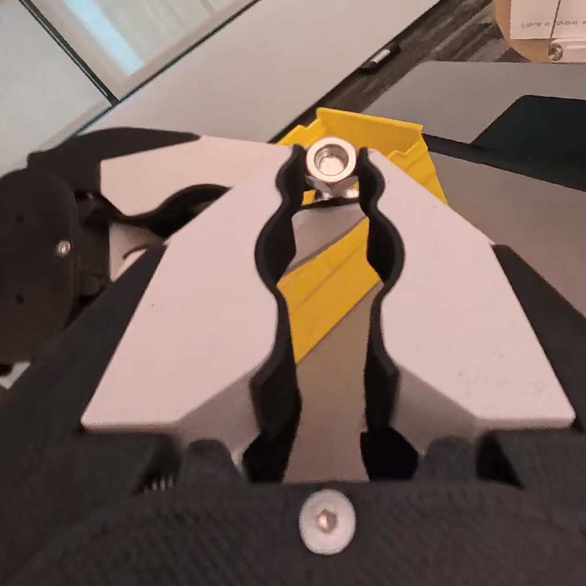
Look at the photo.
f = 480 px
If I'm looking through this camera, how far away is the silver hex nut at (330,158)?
15.1 centimeters
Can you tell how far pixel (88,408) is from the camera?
7.3 centimeters
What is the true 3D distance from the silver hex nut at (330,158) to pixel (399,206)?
5.7 centimeters
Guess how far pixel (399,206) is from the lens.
10.1 centimeters
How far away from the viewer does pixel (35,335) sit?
18.2 centimeters
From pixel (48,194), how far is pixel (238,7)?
292.7 centimeters
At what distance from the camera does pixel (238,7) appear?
258.2 centimeters
